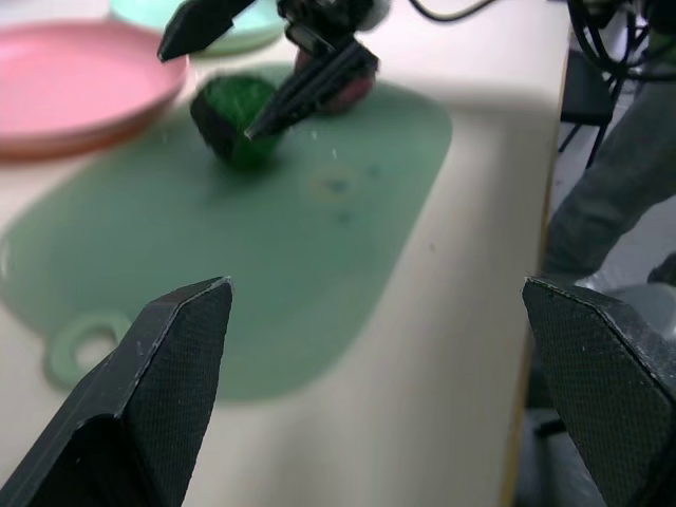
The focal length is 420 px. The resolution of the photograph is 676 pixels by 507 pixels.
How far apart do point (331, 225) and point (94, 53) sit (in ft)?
0.973

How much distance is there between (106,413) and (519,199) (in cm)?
27.7

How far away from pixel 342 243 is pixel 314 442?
4.34 inches

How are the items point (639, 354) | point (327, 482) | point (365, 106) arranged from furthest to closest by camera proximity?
point (365, 106), point (327, 482), point (639, 354)

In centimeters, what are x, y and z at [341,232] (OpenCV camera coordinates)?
(0.2, -1.3, 24.2)

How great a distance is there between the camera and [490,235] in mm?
253

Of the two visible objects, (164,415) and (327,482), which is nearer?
(164,415)

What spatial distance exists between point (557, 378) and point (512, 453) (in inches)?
3.93

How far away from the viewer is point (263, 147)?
26.2 centimetres

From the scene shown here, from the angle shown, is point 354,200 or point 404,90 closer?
point 354,200

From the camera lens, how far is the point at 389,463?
0.159 m

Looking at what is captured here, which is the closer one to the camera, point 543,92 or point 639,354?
point 639,354

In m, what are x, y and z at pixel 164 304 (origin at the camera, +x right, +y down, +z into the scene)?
(-0.031, 0.009, 0.074)

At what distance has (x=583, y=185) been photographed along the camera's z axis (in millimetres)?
957

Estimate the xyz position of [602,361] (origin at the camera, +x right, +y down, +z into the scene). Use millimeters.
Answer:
(45, 18, 71)

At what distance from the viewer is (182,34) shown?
0.234m

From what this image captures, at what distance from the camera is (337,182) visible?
0.273 m

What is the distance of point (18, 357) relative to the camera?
177 mm

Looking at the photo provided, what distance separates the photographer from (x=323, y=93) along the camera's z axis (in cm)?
23.7

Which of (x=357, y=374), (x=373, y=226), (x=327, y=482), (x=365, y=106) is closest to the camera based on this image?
(x=327, y=482)

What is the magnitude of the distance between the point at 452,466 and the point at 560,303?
0.103m

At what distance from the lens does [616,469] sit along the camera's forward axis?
0.068 metres

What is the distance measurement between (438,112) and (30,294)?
0.307 m
